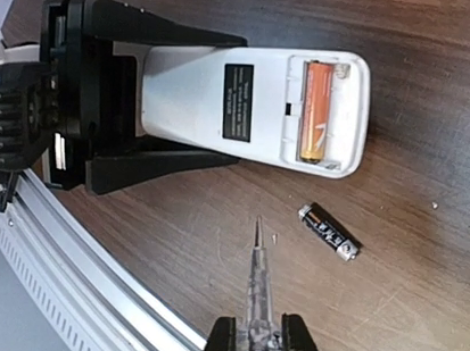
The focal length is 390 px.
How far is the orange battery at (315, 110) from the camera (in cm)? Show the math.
Real size ≈ 4.3 cm
Edge pixels: (311, 162), (320, 62)
Apparent size = √((320 - 311)² + (162 - 62)²) = 100 px
Distance from the camera = focal length × real size / apparent size = 390 × 4.3 / 100 = 16.8 cm
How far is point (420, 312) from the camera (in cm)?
18.5
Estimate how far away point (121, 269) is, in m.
0.299
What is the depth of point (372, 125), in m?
0.220
